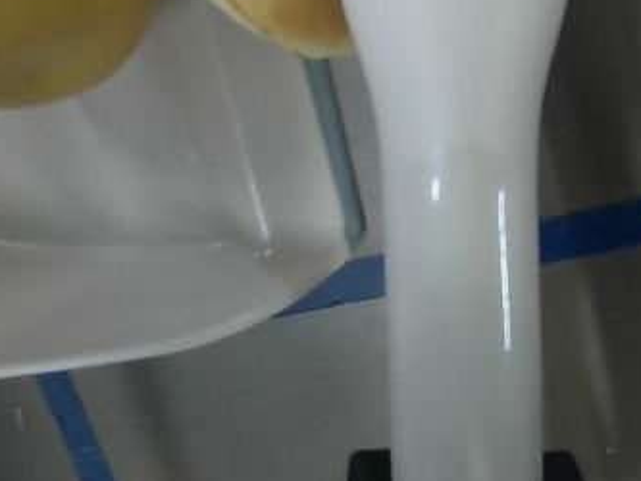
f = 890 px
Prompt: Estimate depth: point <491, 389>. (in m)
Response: Around 0.127 meters.

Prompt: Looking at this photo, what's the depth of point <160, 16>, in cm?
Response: Around 18.4 centimeters.

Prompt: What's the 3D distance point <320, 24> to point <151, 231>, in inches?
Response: Around 3.3 inches.

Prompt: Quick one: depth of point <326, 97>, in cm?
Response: Around 18.4 centimeters.

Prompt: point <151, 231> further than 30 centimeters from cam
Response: No.

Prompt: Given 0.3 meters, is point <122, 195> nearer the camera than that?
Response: Yes.

